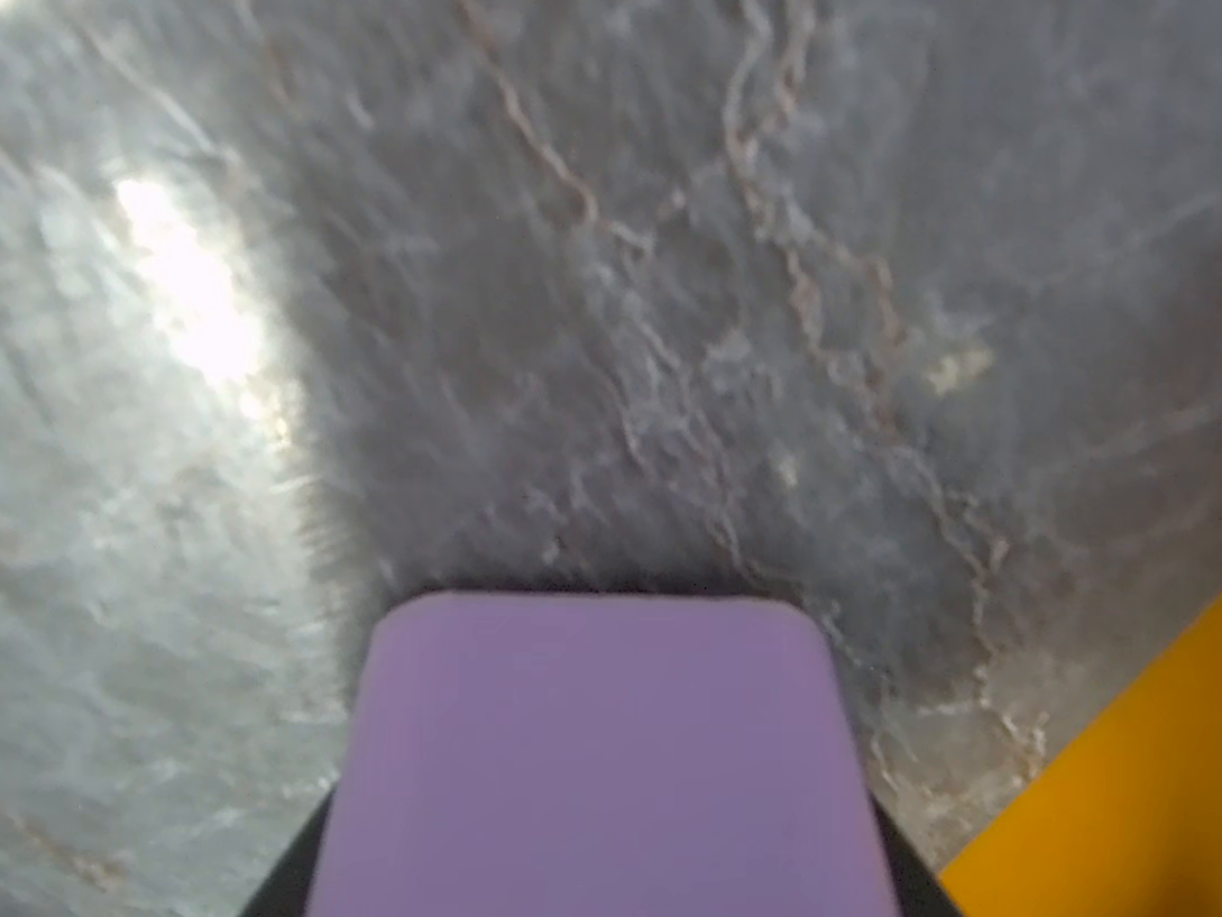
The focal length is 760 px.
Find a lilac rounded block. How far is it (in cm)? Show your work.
Position in the image: (578, 787)
Edges: (325, 830), (874, 830)
Size in pixels = 874 - 325 = 549 px
Physical size: about 4.9 cm
Distance = focal length * physical size / size in pixels = 760 * 4.9 / 549 = 6.8 cm
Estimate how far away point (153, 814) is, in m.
0.100
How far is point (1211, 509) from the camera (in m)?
0.085
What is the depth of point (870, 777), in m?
0.112
